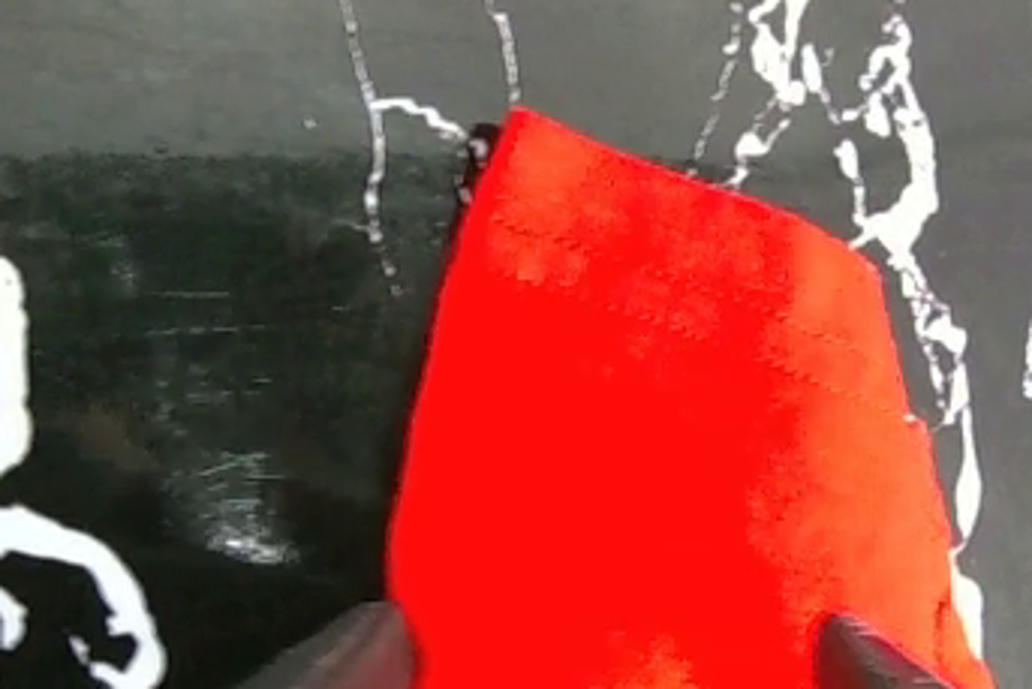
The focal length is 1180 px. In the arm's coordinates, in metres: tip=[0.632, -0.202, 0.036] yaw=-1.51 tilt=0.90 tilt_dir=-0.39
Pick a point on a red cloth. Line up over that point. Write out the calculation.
Red cloth: pixel (669, 464)
Spot straight below the gripper: (578, 631)
Offset right in the picture ~ 0.012 m
Offset up in the picture ~ 0.022 m
Picture right, in the arm's axes = (cos(yaw), sin(yaw)) = (cos(-1.51), sin(-1.51)) = (0.061, -0.998)
Picture up, in the arm's axes = (-sin(yaw), cos(yaw)) = (0.998, 0.061)
Move = offset right * picture right + offset up * picture up = 0.012 * (0.061, -0.998) + 0.022 * (0.998, 0.061) = (0.023, -0.011) m
Goal = tip + move = (0.632, -0.202) + (0.023, -0.011) = (0.655, -0.213) m
Distance to move = sqrt(0.023**2 + (-0.011)**2) = 0.025 m
Lined up to begin with (within 0.02 m)? 0.025 >= 0.02, so no
